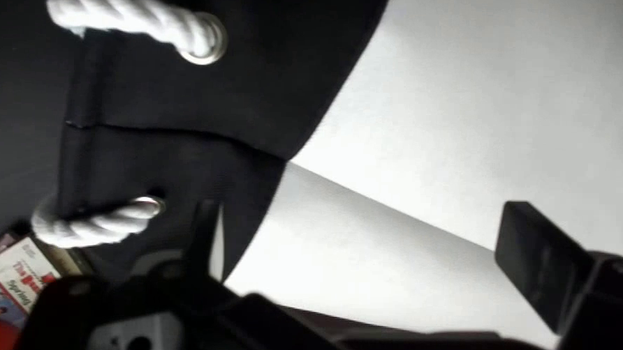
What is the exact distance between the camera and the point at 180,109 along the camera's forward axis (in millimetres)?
253

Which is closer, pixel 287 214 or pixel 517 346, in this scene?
pixel 517 346

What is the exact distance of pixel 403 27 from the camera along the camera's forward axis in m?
0.26

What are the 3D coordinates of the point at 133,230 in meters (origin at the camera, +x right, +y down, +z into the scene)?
(-0.098, 0.031, 0.275)

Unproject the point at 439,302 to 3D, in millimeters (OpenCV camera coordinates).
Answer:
(82, 83, 343)

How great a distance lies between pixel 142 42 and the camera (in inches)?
9.08

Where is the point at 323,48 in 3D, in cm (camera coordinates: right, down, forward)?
(0.6, -6.3, 25.5)

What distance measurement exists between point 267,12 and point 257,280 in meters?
0.16

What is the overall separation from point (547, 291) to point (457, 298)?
21.1 centimetres

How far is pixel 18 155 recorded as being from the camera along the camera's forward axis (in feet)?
1.72

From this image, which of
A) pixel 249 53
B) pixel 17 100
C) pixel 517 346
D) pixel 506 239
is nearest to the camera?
pixel 517 346

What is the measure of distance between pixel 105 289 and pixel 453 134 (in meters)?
0.23

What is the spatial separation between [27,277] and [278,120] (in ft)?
1.31

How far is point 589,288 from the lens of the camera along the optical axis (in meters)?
0.11

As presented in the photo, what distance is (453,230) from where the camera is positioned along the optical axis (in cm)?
32.0

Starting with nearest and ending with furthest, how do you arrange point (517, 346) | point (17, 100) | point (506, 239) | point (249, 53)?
point (517, 346) < point (506, 239) < point (249, 53) < point (17, 100)

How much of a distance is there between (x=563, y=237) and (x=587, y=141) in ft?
0.65

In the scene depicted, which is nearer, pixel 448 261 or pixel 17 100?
pixel 448 261

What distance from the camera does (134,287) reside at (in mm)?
113

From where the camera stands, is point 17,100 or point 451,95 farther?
point 17,100

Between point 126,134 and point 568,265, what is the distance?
20.4cm

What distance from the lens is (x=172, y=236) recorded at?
29.1 cm

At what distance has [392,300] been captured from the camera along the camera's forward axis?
0.34 meters
